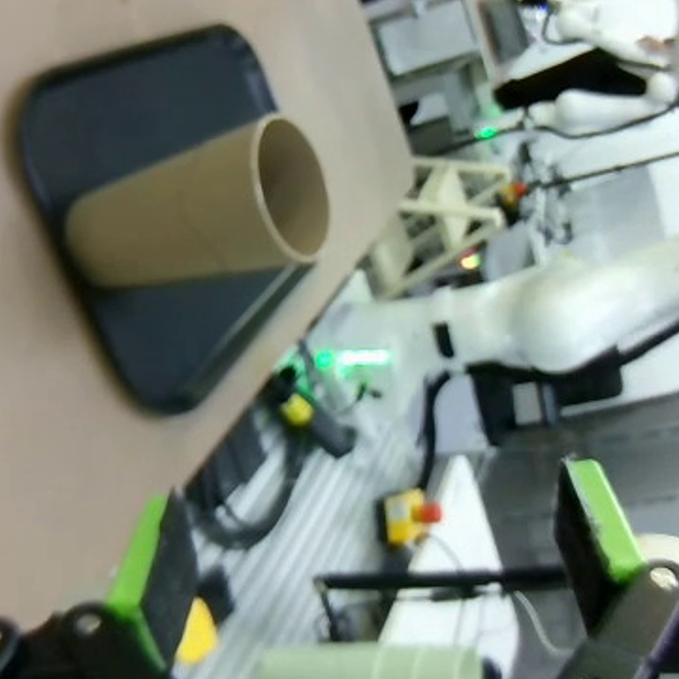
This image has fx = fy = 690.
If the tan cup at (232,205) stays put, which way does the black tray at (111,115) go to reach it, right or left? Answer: right
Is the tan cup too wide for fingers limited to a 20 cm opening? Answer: no
